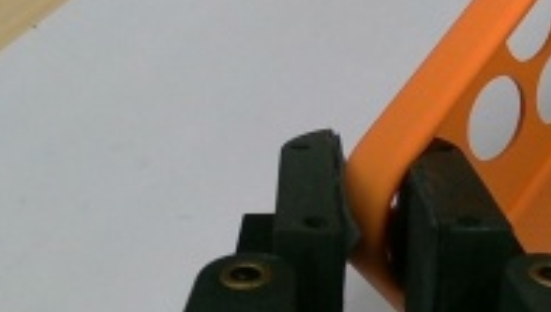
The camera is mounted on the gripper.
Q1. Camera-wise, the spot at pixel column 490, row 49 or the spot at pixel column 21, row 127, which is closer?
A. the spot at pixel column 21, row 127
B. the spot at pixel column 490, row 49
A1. B. the spot at pixel column 490, row 49

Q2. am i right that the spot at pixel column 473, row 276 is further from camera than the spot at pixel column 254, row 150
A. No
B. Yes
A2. A. No

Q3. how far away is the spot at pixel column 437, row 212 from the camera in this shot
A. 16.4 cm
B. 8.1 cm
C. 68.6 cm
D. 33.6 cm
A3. B. 8.1 cm

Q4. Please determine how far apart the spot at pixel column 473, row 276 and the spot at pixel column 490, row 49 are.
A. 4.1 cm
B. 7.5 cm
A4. A. 4.1 cm

